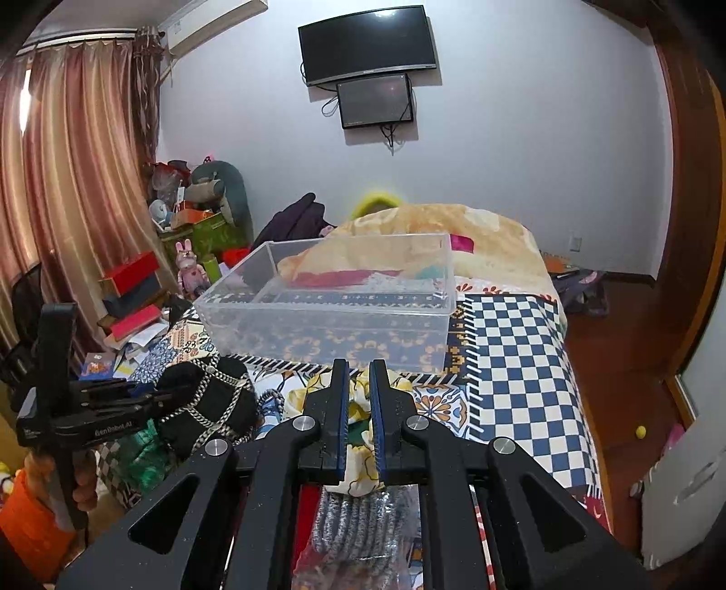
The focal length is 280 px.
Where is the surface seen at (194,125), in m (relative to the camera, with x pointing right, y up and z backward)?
(-1.174, 1.286, -1.516)

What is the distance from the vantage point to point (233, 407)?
20.1 centimetres

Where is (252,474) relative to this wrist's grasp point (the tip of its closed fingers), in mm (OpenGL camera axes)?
(-27, -7, 72)

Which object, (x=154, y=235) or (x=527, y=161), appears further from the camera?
(x=154, y=235)

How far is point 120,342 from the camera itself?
0.703m

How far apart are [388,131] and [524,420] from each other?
156.4 centimetres

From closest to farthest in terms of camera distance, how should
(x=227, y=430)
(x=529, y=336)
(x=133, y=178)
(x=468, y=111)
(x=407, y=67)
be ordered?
(x=227, y=430)
(x=529, y=336)
(x=407, y=67)
(x=468, y=111)
(x=133, y=178)

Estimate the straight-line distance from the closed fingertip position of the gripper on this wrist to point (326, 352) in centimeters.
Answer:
12.9

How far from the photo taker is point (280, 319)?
242 mm

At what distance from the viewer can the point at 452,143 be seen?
129.7 centimetres

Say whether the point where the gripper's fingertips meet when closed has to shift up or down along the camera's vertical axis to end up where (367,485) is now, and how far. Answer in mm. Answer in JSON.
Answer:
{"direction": "down", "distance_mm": 63}

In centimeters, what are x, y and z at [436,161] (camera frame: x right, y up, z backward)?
(45.3, 77.4, -138.0)

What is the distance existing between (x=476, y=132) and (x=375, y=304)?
56.00 inches

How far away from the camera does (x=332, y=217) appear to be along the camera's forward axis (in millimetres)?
1713

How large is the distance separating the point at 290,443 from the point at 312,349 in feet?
0.620

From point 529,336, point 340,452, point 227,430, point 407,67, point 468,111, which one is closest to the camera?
point 340,452

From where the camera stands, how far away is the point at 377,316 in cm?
21.1

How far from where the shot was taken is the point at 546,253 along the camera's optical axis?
140.6 cm

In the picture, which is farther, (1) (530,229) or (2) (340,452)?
(1) (530,229)

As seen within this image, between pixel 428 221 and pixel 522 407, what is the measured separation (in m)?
0.712

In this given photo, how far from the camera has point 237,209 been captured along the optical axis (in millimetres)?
1647

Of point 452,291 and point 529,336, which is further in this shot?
point 529,336

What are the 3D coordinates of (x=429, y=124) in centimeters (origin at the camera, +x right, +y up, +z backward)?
(40.7, 95.9, -127.2)

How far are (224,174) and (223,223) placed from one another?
33.8cm

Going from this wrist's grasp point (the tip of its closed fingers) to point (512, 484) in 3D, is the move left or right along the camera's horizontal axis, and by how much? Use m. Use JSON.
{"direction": "right", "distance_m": 0.037}

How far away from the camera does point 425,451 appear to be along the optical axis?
6.9cm

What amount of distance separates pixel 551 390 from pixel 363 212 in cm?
155.7
